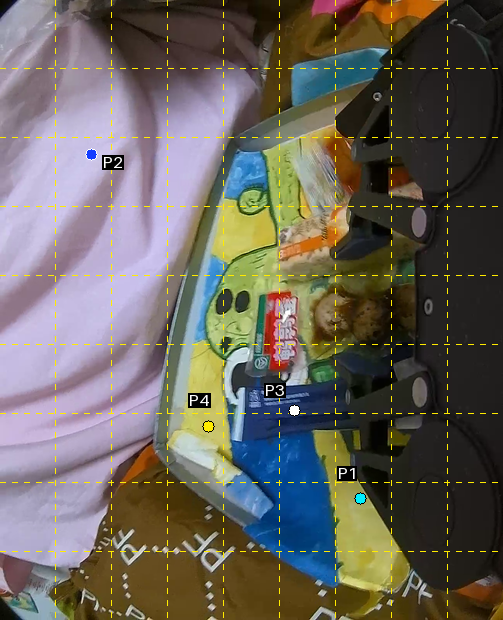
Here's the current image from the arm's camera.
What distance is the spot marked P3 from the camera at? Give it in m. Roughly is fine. 0.19 m.
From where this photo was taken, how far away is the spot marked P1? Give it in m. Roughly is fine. 0.15 m.
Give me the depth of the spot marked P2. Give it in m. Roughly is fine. 0.23 m.
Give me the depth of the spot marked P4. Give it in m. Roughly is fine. 0.25 m.
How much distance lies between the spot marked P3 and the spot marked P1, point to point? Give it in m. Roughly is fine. 0.08 m.
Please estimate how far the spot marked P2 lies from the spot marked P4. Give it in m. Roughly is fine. 0.30 m.
